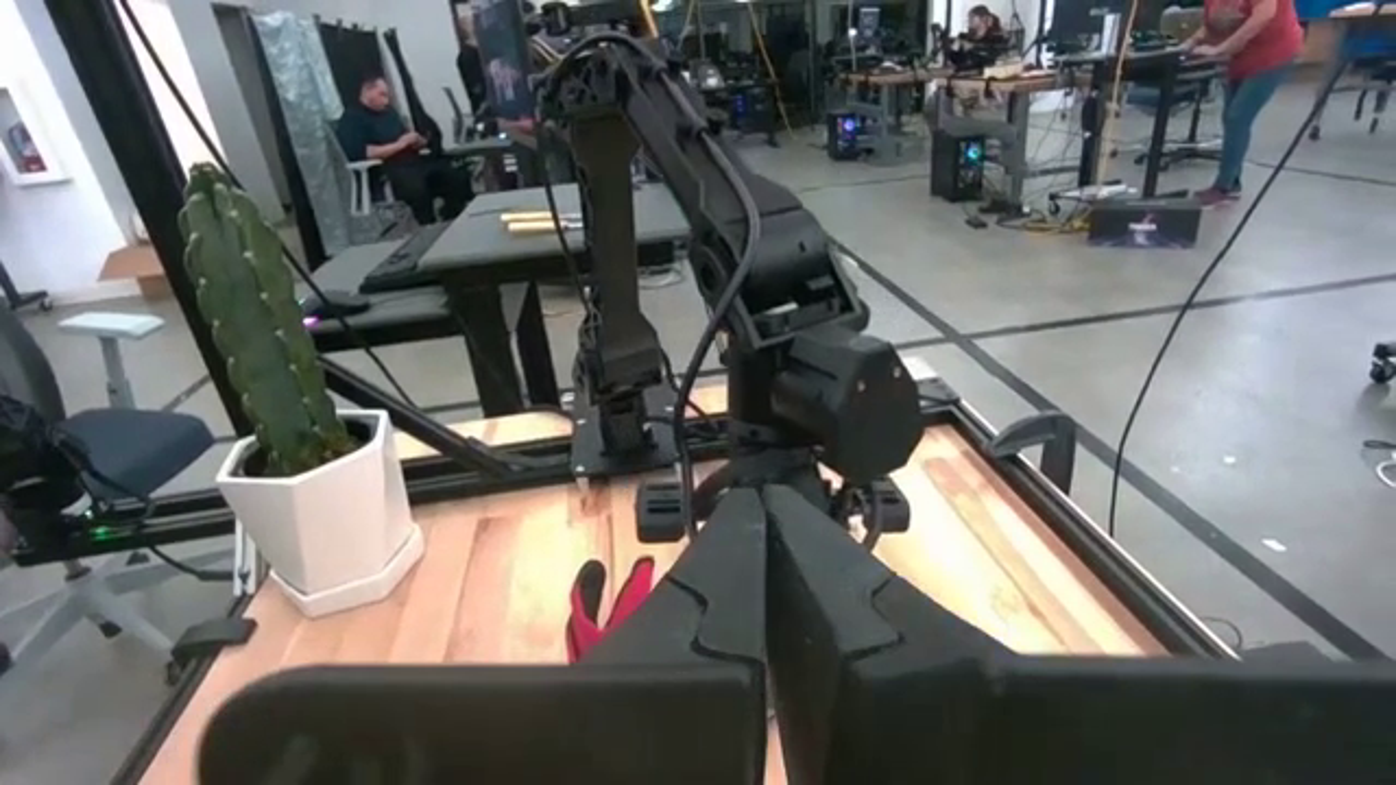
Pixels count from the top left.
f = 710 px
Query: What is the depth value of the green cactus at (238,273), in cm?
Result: 51.7 cm
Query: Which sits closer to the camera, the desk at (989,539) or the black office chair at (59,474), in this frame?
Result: the desk
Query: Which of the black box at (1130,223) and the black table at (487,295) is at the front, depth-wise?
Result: the black table
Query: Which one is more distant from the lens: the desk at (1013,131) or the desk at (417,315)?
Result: the desk at (1013,131)
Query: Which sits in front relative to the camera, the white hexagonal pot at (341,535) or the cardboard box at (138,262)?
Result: the white hexagonal pot
